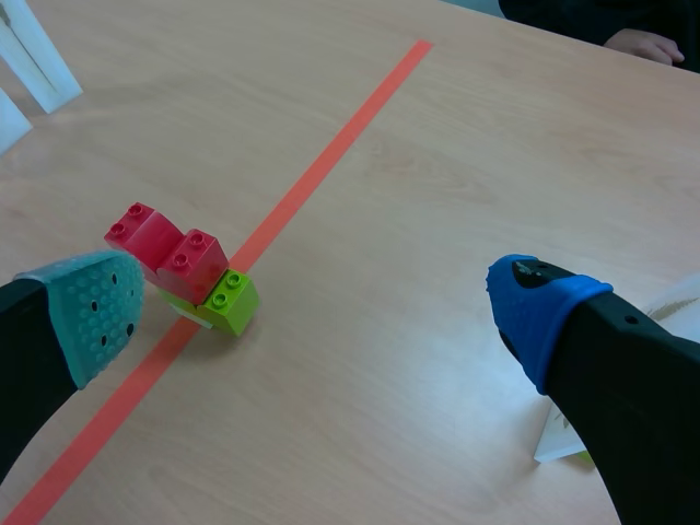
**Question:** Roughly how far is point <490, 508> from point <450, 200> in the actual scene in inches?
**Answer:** about 10.0 inches

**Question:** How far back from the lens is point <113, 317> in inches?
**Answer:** about 3.9 inches

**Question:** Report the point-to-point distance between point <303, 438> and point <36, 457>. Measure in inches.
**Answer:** about 7.2 inches

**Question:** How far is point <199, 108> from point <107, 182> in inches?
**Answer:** about 5.0 inches

